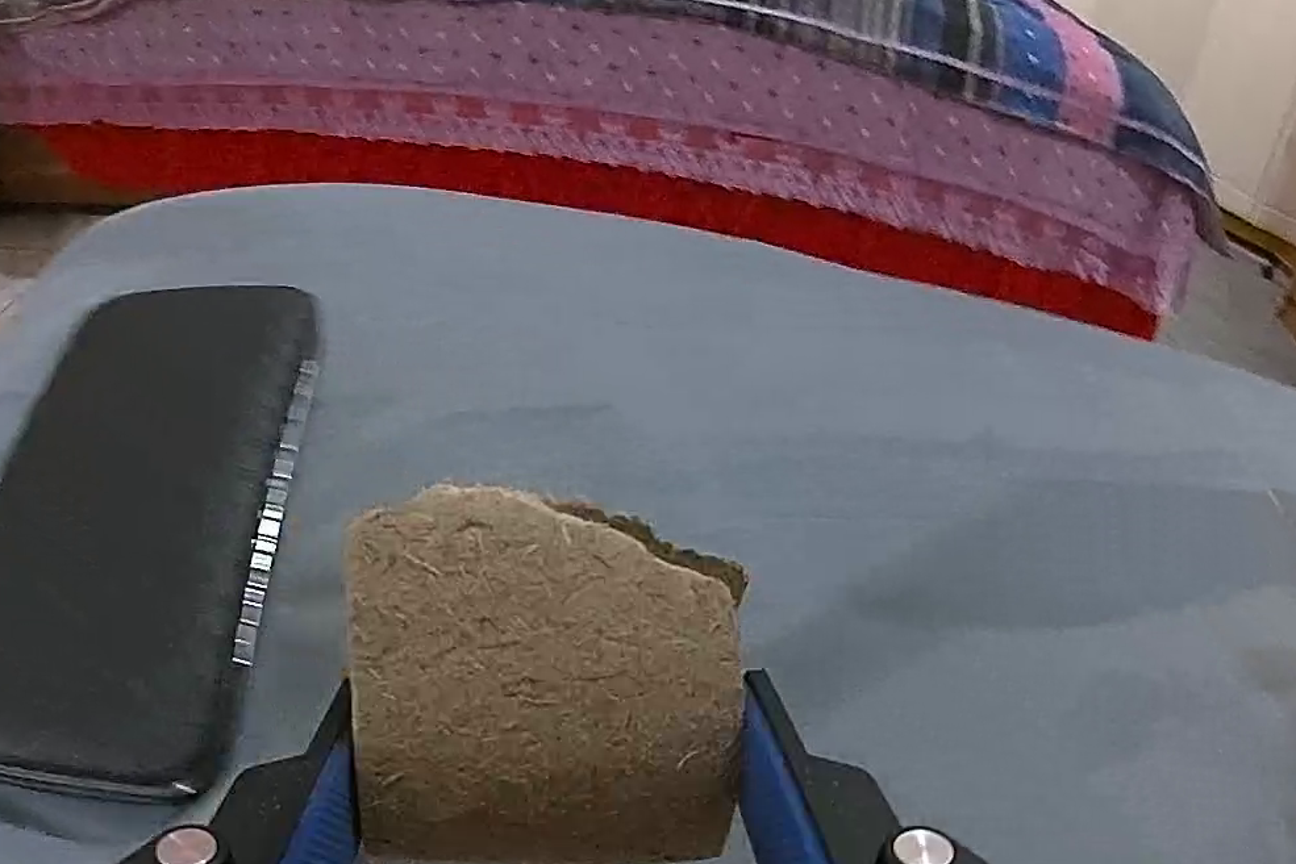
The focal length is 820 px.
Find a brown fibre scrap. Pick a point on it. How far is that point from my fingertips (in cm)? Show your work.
Where the fingertips would meet: at (549, 706), depth: about 13.1 cm
Brown fibre scrap: at (548, 664), depth: about 10.2 cm
Forward = object depth - fingertip depth = 10.2 - 13.1 = -2.9 cm
Right of the fingertips: about 0.0 cm
Down from the fingertips: about -1.3 cm
Total distance = sqrt(forward^2 + right^2 + down^2) = sqrt((-2.9)^2 + 0.0^2 + (-1.3)^2) = 3.2 cm
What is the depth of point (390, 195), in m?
0.293
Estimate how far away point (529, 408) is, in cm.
22.0
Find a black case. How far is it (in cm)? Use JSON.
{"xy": [87, 652], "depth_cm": 15.0}
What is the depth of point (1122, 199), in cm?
81.6
